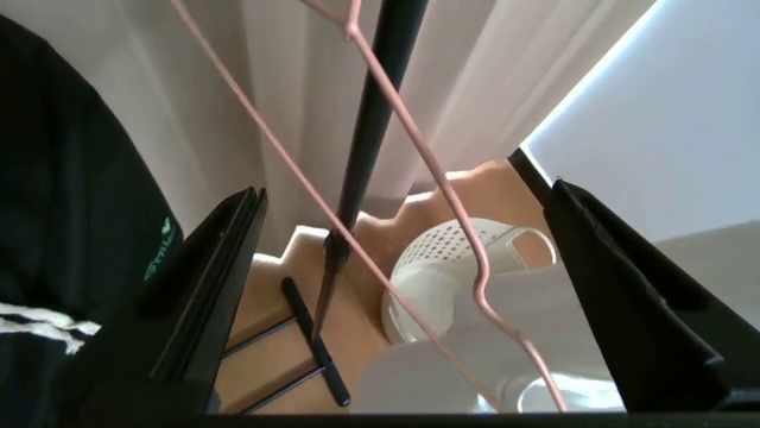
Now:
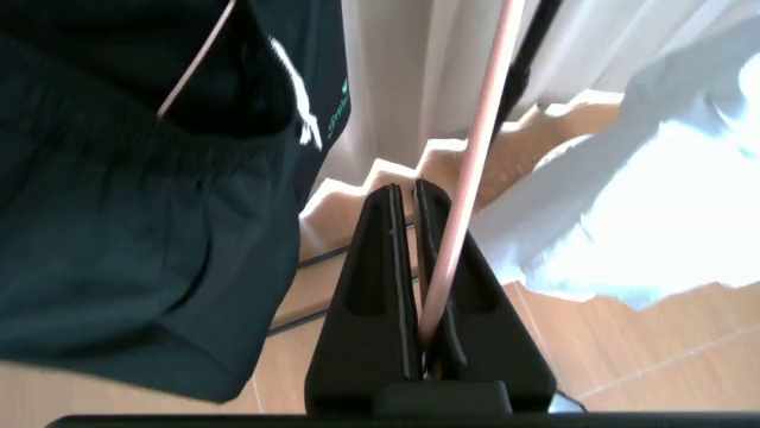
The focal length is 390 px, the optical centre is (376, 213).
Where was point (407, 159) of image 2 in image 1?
[273, 253]
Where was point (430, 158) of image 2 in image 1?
[299, 246]
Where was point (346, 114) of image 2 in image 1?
[172, 251]
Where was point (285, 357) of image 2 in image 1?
out of view
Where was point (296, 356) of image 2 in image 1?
out of view
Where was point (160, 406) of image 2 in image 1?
out of view
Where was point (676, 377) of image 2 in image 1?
out of view
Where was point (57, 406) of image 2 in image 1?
out of view
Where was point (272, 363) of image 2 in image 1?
out of view
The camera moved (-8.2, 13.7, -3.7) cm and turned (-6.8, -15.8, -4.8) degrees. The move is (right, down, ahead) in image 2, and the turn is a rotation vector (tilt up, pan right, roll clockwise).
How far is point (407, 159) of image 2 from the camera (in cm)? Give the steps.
Match in image 1: (273, 253)
Lens distortion: small
Corrected for the turn = (273, 253) rotated by (6.8, 15.8, 4.8) degrees = (382, 202)
Parallax in y = 202 − 159 = 43 px
Pixels from centre = 202 − 213 = -11 px
Depth = (focal length × move down − pixels from centre × move ahead) / parallax = (390 × 13.7 − (-11) × (-3.7)) / 43 = (5343 − 40.7) / 43 = 5302.3 / 43 = 123.3 cm
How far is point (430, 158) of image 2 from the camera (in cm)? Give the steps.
Match in image 1: (299, 246)
Lens distortion: small
Corrected for the turn = (299, 246) rotated by (6.8, 15.8, 4.8) degrees = (407, 197)
Parallax in y = 197 − 158 = 39 px
Pixels from centre = 197 − 213 = -16 px
Depth = (focal length × move down − pixels from centre × move ahead) / parallax = (390 × 13.7 − (-16) × (-3.7)) / 39 = (5343 − 59.2) / 39 = 5283.8 / 39 = 135.5 cm
